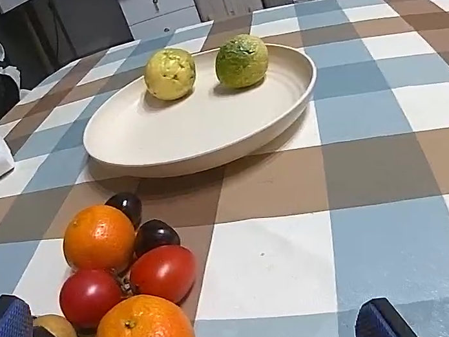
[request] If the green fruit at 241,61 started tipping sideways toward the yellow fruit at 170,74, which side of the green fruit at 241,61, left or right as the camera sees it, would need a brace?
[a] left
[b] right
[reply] [a] left
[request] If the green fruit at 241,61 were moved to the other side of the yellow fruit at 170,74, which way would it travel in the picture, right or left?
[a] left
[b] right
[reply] [a] left
